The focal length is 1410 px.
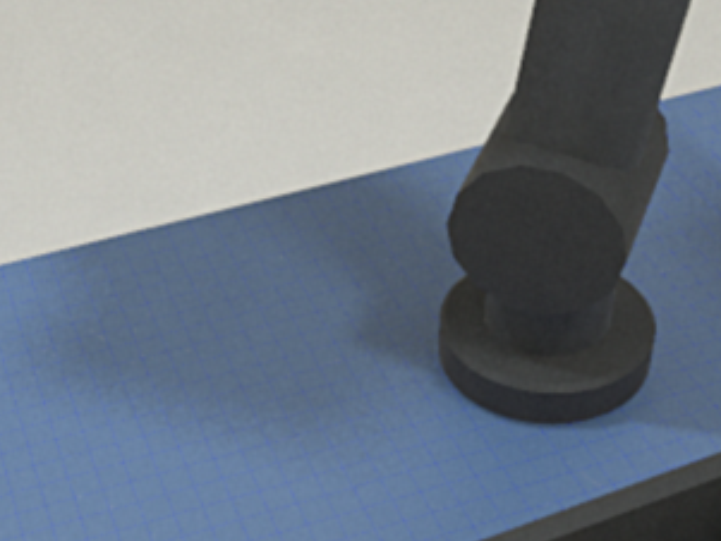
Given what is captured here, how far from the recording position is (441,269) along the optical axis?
3.335 ft

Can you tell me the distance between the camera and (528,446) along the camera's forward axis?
0.880 m

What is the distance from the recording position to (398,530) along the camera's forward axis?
2.714 feet

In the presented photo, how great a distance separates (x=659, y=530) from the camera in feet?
2.308

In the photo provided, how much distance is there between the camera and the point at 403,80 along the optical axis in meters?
2.452

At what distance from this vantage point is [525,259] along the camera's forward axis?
82.8 cm
